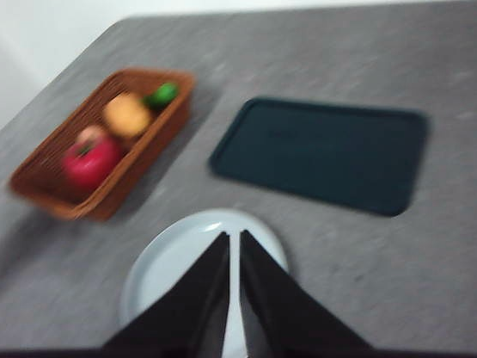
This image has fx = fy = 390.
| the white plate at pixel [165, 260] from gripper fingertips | 36.9 centimetres |
